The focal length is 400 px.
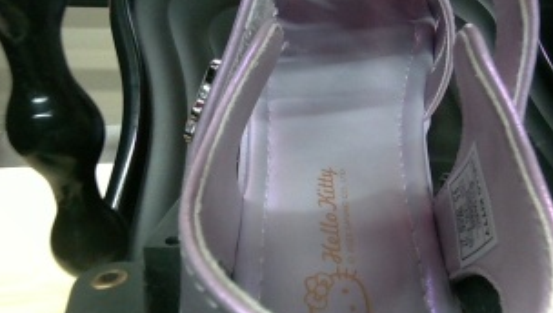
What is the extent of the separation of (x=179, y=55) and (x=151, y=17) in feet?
0.113

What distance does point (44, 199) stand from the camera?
38.3cm

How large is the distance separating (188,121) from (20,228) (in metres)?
0.240

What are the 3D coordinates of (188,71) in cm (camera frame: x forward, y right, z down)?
(22.5, -4.9, -4.7)

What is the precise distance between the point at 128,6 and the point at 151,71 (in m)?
0.050

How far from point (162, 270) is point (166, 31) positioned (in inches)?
7.83

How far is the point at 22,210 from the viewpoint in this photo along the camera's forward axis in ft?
1.205

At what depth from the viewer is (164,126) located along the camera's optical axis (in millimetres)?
199

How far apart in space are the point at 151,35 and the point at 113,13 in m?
0.024

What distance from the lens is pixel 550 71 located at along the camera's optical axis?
0.783 feet

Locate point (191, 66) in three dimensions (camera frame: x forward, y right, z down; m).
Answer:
(0.227, -0.047, -0.050)

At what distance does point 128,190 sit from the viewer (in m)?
0.172

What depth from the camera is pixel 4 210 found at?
366 mm

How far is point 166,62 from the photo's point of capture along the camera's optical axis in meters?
0.225

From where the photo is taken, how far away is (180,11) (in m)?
0.253

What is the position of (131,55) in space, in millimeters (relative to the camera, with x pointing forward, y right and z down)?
(217, -77, -54)

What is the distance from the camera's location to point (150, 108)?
0.204 meters

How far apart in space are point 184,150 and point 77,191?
10.8cm
